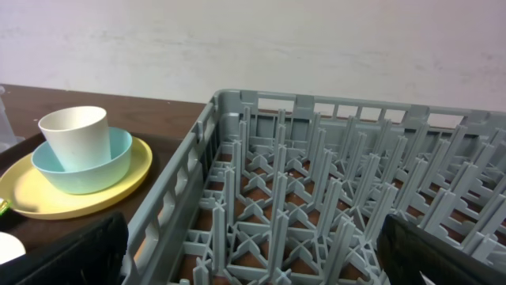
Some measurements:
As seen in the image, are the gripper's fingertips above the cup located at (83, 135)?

No

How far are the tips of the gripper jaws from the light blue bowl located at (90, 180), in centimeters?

~29.9 cm

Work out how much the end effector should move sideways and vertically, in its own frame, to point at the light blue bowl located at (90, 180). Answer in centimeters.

Left by 20.1 cm / down by 10.6 cm

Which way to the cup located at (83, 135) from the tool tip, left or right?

Left

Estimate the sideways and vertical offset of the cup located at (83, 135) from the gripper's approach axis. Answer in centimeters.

Left by 20.5 cm / down by 5.1 cm

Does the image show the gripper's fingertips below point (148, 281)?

No

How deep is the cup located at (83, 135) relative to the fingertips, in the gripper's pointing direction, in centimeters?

~21.1 cm

